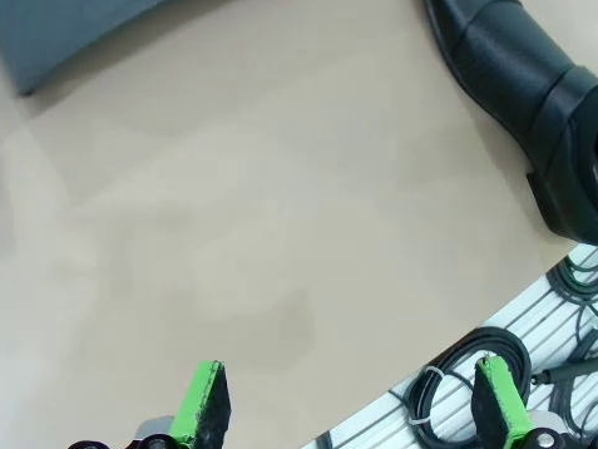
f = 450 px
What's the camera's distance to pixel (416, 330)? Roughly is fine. around 33cm
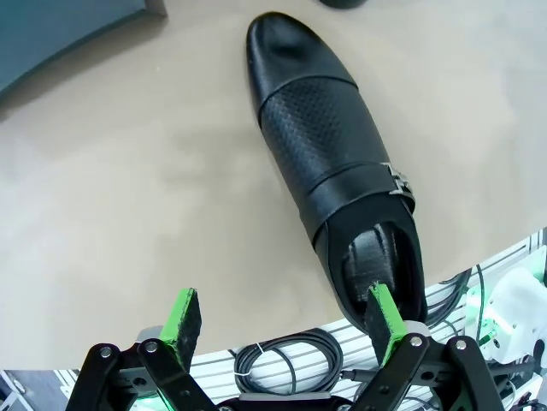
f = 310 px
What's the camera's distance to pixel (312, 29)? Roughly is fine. around 24cm
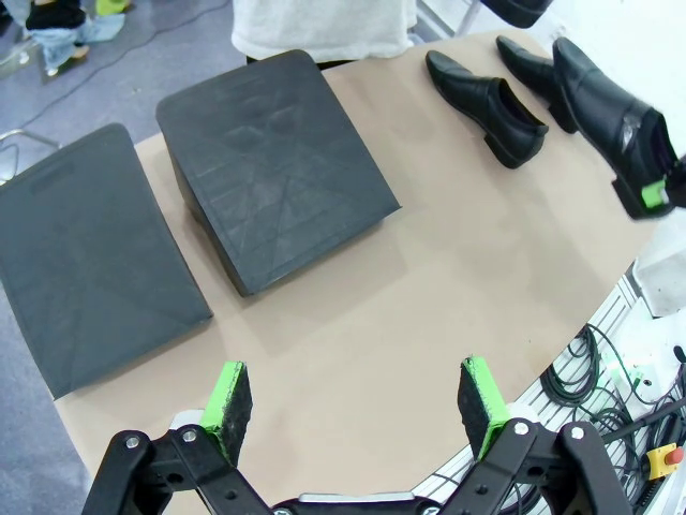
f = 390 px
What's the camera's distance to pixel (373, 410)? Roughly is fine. around 45cm
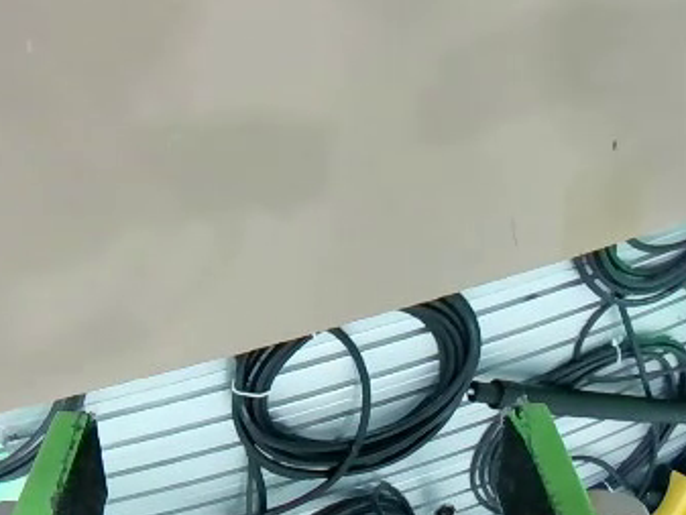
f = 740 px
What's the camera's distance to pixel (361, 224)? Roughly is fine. around 27cm
